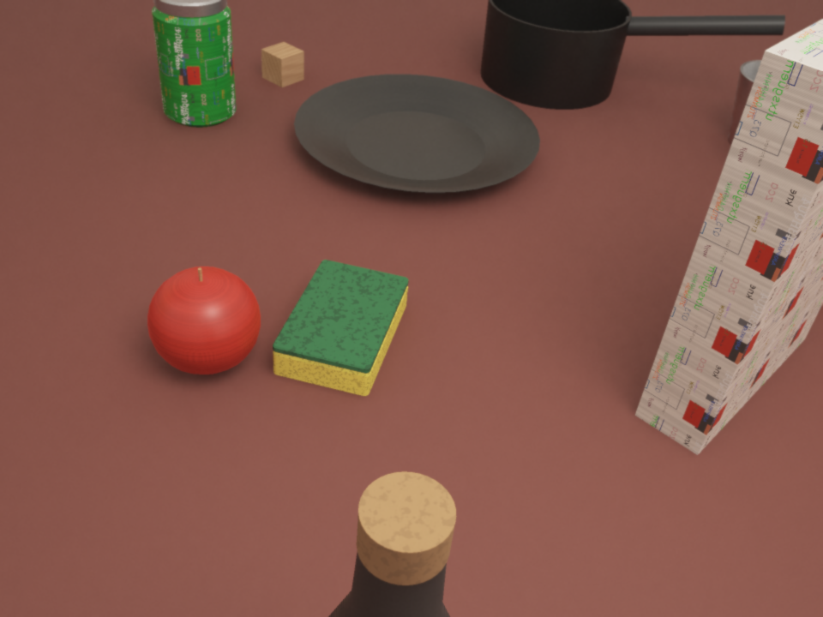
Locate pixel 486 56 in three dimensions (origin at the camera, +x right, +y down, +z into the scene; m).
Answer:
(0.091, -0.304, 1.024)

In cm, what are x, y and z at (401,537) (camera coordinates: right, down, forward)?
(-0.3, 6.8, 25.1)

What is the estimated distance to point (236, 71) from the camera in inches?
39.89

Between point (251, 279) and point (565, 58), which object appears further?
point (565, 58)

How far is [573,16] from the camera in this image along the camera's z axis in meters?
1.088

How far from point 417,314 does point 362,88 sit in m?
0.377

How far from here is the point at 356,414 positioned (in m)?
0.602

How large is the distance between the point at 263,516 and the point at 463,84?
61.5 cm

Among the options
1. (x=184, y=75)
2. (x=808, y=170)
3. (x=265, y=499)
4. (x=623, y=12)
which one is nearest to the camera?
(x=808, y=170)

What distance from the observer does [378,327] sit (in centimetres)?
63.0

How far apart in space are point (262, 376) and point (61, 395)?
13.9 centimetres

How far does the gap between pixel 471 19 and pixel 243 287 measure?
0.747m

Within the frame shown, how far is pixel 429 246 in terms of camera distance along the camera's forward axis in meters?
0.767

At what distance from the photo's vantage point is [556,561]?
0.520m

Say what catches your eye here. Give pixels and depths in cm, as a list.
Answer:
- sponge (341, 327): 62.7 cm
- cube (283, 64): 97.4 cm

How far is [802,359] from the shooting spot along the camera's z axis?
68.6 centimetres

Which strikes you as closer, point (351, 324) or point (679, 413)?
point (679, 413)

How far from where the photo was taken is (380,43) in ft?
3.648
